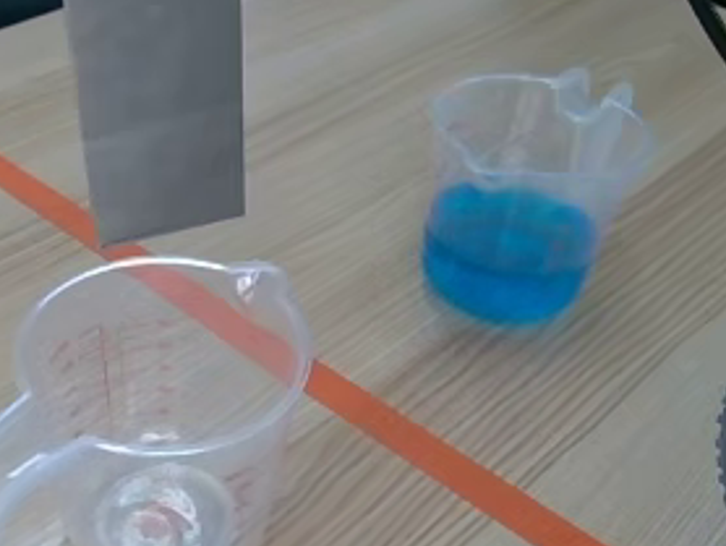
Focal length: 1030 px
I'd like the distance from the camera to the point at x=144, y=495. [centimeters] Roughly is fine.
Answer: 31 centimeters or so.
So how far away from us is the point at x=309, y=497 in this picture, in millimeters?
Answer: The camera is 392 millimeters from the point at x=309, y=497.
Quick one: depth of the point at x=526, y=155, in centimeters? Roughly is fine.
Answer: 52 centimeters.
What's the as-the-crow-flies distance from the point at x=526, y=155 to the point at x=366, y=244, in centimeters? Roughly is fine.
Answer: My estimate is 9 centimeters.
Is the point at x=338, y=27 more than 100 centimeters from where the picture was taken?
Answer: Nope.
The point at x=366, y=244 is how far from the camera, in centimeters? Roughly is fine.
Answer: 54 centimeters from the camera.
